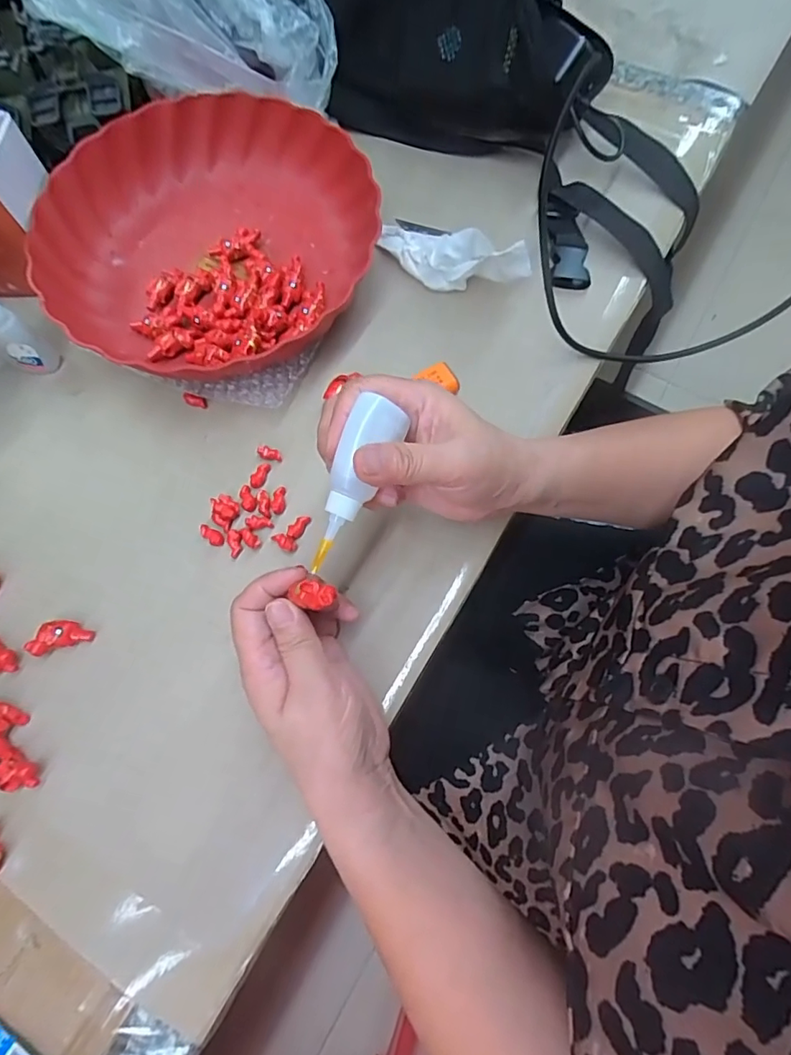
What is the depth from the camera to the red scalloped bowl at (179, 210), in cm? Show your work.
Edge pixels: (26, 236), (379, 236)
True span parallel to the image plane: about 26.6 cm
Apparent span = 379 - 26 = 353 px
Focal length: about 520 px
Depth = focal length * true span / apparent span = 520 * 26.6 / 353 = 39.2 cm
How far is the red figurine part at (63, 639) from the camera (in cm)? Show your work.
Edge pixels: (25, 651), (94, 631)
True span parallel to the image plane: about 4.5 cm
Apparent span = sqrt((94 - 25)^2 + (651 - 631)^2) = 72 px
Depth = focal length * true span / apparent span = 520 * 4.5 / 72 = 32.5 cm
